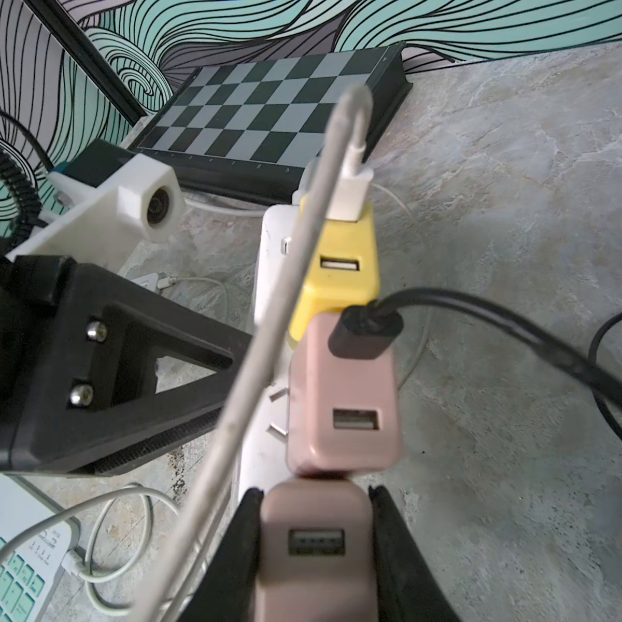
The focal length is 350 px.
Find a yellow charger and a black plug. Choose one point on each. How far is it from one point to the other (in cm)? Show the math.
Yellow charger: at (344, 277), depth ≈ 9.1 cm
Black plug: at (365, 331), depth ≈ 8.1 cm
Gap across the image ≈ 1.3 cm
Depth gap = 9.1 − 8.1 = 1.0 cm
Total distance = √(gap across the image² + depth gap²) = √(1.3² + 1.0²) = 1.6 cm
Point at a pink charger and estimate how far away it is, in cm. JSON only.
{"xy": [344, 433], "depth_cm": 8.3}
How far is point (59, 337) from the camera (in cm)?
11.7
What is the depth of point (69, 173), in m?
0.169
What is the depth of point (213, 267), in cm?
36.4
